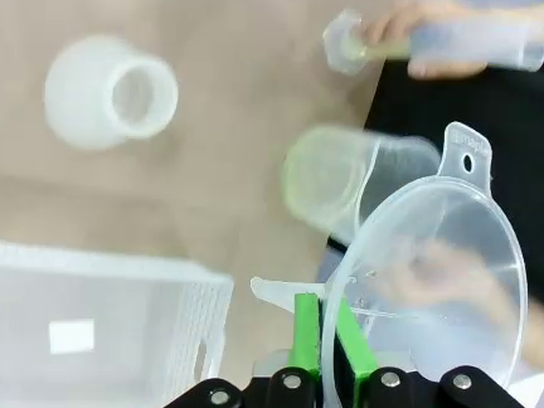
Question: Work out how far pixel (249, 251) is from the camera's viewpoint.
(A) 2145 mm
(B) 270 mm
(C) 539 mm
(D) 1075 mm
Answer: C

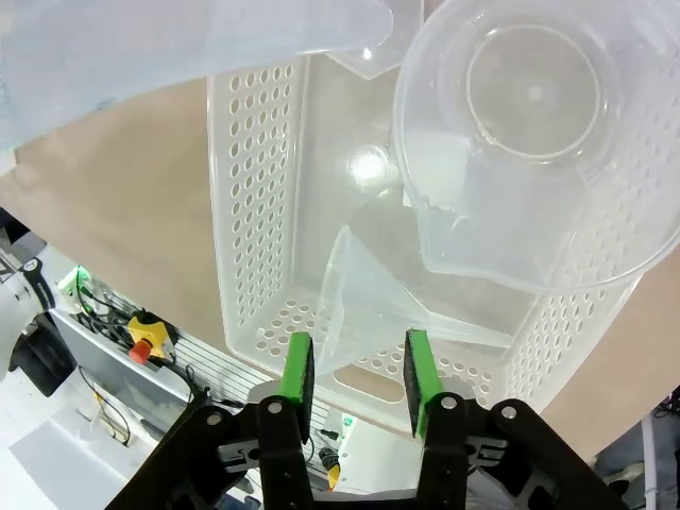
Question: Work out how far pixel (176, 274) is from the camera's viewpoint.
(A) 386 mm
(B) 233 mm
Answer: A

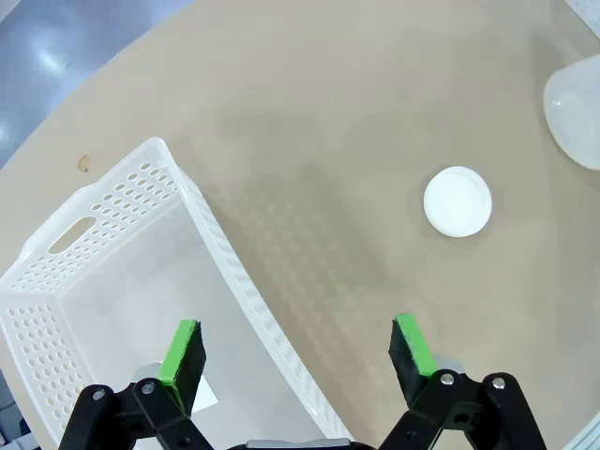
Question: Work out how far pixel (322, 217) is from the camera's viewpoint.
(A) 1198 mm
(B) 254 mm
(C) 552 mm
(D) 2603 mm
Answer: B

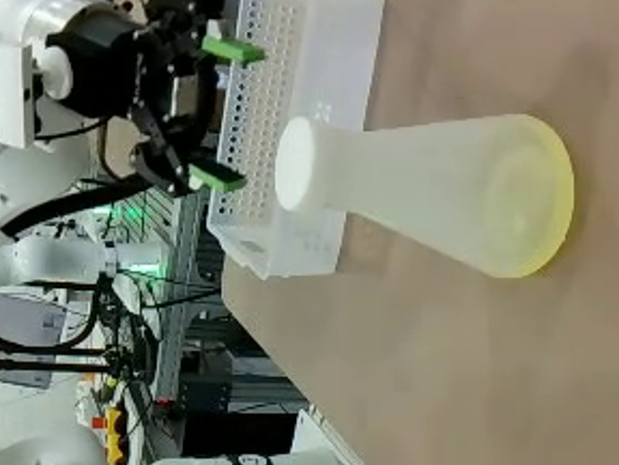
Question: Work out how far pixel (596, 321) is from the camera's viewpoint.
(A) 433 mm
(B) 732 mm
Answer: A

